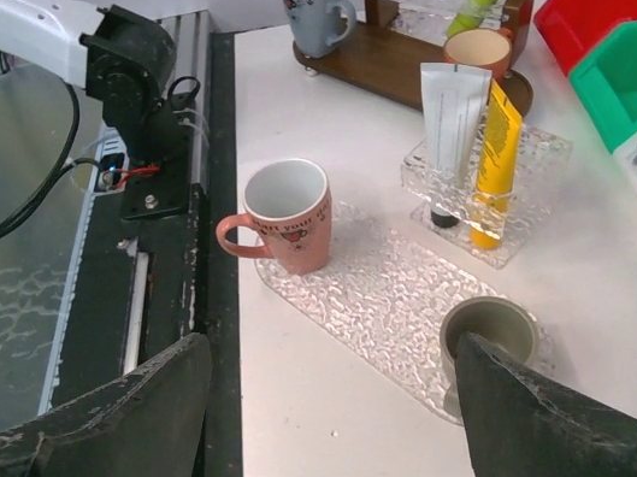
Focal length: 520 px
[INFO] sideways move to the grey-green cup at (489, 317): Right: 11 cm.
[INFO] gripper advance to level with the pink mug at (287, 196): 25 cm.
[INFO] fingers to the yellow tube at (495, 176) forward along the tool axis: 23 cm.
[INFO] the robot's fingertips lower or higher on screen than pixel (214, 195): Lower.
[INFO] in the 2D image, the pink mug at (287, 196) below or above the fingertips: Above.
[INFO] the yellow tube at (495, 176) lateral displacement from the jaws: Right: 12 cm.
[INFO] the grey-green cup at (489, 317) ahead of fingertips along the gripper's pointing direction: 14 cm.
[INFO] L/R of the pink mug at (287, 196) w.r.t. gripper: Left.
